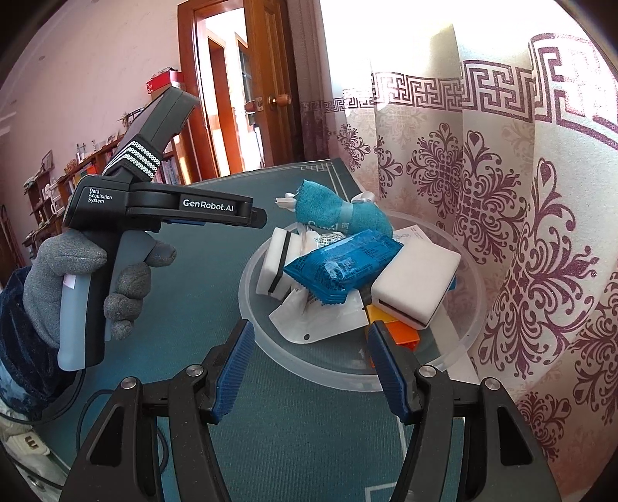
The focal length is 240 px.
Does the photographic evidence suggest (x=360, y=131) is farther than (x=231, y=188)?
No

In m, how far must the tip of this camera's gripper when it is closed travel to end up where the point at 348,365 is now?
0.07

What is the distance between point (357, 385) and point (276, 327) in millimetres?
88

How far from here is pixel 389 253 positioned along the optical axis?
0.19 metres

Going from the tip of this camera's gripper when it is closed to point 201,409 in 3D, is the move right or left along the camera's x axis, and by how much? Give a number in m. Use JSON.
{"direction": "left", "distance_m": 0.035}

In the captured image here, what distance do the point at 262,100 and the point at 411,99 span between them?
2.176 ft

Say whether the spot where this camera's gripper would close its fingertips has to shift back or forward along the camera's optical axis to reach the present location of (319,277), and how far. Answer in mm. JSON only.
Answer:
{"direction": "forward", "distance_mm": 41}

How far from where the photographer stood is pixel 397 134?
0.28m

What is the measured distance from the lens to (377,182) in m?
0.51

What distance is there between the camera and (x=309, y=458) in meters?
0.12

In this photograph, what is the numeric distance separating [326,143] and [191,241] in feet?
2.90

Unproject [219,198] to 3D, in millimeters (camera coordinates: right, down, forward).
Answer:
(-60, -42, 148)

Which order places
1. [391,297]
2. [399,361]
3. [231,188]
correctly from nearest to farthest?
[399,361], [391,297], [231,188]

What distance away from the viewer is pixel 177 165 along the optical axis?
132.0 centimetres

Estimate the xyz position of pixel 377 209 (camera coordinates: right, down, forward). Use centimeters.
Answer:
(7.3, -5.6, 24.5)

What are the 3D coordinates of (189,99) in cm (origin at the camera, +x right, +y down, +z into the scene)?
(-8.9, -12.0, 12.9)

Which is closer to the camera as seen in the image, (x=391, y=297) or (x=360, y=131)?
(x=391, y=297)

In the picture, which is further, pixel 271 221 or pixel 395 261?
pixel 271 221

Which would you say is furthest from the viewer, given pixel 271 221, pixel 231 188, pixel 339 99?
pixel 339 99

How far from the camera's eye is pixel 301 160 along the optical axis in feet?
3.79

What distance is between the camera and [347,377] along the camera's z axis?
12.8 cm

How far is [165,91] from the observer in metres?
0.12

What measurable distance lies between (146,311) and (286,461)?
233mm

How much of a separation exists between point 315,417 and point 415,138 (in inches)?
14.22

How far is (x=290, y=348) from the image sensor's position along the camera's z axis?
18.4 cm

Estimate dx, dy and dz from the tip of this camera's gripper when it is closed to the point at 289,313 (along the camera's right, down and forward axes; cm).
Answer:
(-1.7, 0.5, 5.7)

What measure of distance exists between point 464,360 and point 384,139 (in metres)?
0.29
